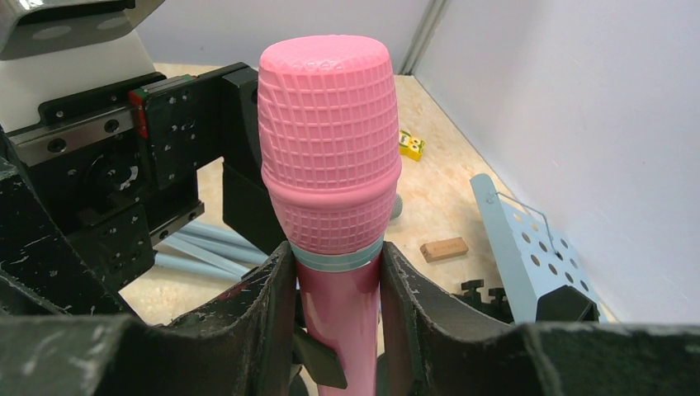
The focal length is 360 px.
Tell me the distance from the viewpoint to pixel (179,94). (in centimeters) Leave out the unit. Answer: 15.2
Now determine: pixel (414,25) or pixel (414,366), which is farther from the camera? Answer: pixel (414,25)
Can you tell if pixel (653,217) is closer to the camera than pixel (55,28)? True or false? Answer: False.
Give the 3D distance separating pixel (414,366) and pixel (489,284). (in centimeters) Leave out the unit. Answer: 51.0
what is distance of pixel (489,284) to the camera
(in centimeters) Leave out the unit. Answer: 53.5
